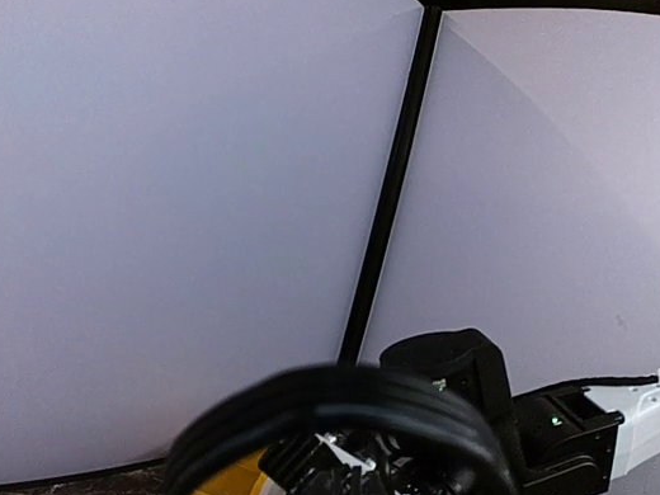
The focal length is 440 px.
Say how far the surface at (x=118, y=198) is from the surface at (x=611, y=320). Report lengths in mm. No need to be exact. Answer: The real-world distance between the surface at (x=118, y=198) and the surface at (x=611, y=320) is approximately 754 mm.
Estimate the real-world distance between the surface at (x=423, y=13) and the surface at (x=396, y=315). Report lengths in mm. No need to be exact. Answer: A string stretched from the surface at (x=423, y=13) to the surface at (x=396, y=315) would measure 669 mm.
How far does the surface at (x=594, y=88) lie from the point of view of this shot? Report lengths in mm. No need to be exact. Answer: The estimated depth of the surface at (x=594, y=88) from the camera is 636 mm.
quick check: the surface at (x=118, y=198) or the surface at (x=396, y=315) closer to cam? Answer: Weighing the surface at (x=118, y=198) against the surface at (x=396, y=315) for camera distance, the nearer is the surface at (x=118, y=198).
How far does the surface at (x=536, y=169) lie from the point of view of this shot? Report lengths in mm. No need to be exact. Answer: The distance between the lens and the surface at (x=536, y=169) is 711 mm.
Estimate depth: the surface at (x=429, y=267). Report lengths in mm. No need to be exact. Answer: In this image, the depth of the surface at (x=429, y=267) is roughly 851 mm.
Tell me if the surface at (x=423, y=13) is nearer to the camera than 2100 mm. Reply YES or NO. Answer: YES
